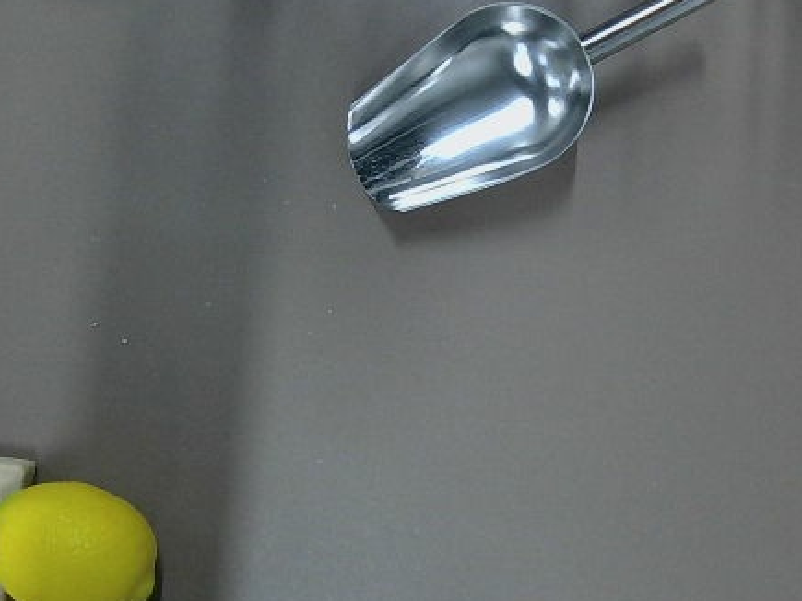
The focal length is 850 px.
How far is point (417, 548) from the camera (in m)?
0.494
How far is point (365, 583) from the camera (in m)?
0.490
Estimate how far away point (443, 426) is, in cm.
50.1
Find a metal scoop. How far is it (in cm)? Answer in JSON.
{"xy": [489, 102], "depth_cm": 49.4}
